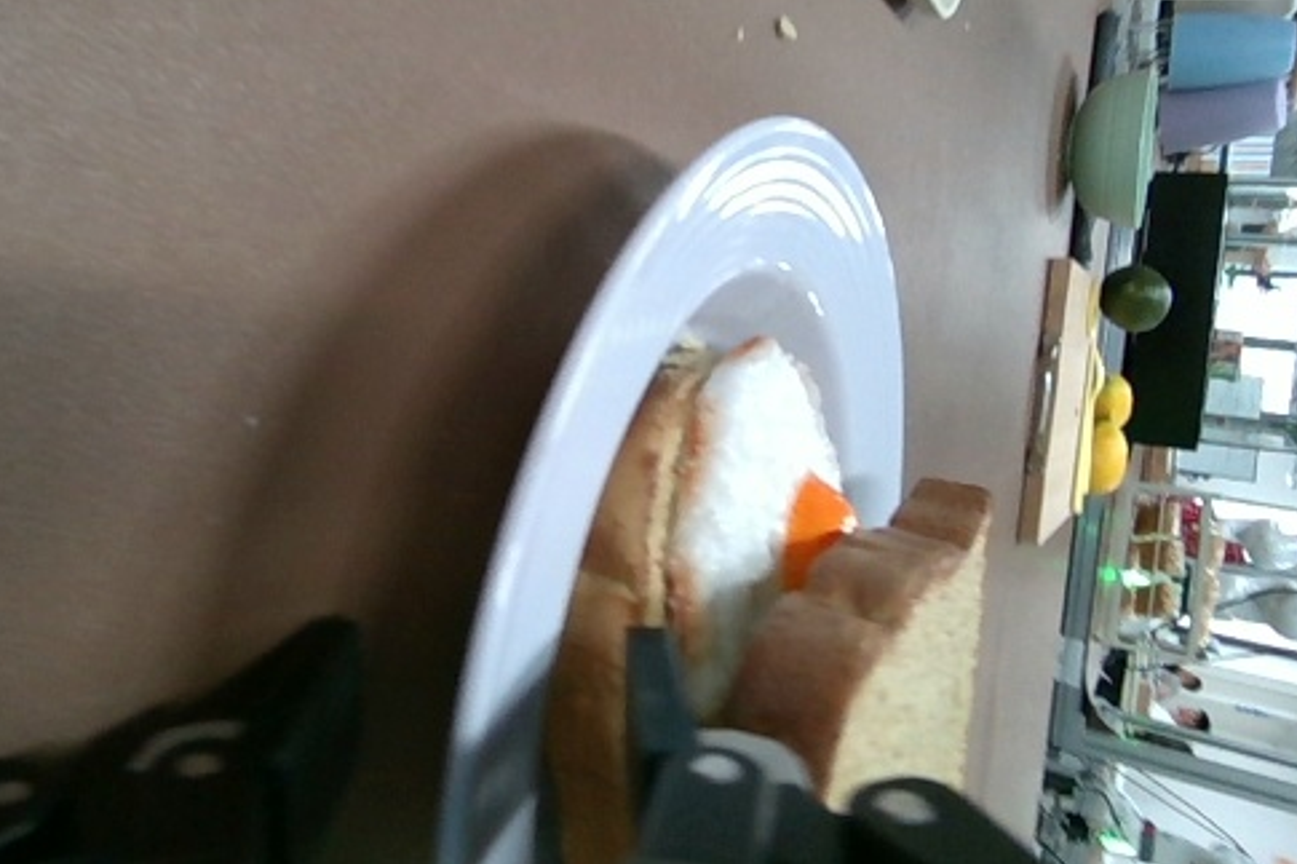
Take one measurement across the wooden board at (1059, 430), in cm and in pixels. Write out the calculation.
Physical size ≈ 24.3 cm
Edge pixels: (1046, 538), (1080, 265)
Size in the image = √((1080 - 1046)² + (538 - 265)²) = 275 px
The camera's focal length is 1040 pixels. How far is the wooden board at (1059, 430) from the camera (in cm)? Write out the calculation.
Depth = focal length × physical size / size in the image = 1040 × 24.3 / 275 = 91.9 cm
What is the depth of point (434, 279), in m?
0.17
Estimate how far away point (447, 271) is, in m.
0.17
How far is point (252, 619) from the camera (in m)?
0.14
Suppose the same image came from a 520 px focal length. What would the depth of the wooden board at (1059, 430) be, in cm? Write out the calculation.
Depth = focal length × physical size / size in the image = 520 × 24.3 / 275 = 45.9 cm
